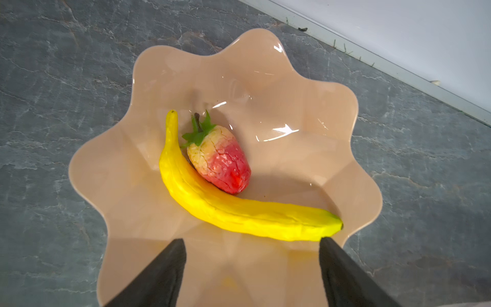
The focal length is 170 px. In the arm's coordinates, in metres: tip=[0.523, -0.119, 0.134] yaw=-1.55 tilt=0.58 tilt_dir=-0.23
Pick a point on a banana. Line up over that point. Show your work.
Banana: at (239, 212)
Where the gripper would land: (233, 214)
Error right in the picture ~ 0.006 m
Error up in the picture ~ 0.002 m
Picture right, in the arm's axes = (cos(yaw), sin(yaw)) = (cos(-1.55), sin(-1.55)) = (0.021, -1.000)
Picture up, in the arm's axes = (-sin(yaw), cos(yaw)) = (1.000, 0.021)
Move = error right * picture right + error up * picture up = 0.006 * (0.021, -1.000) + 0.002 * (1.000, 0.021) = (0.002, -0.006) m
Target = tip + move = (0.523, -0.119) + (0.002, -0.006) = (0.525, -0.125) m
Length of the move = sqrt(0.002**2 + (-0.006)**2) = 0.006 m
Lined up before the move (within 0.02 m)? 0.006 < 0.02, so yes
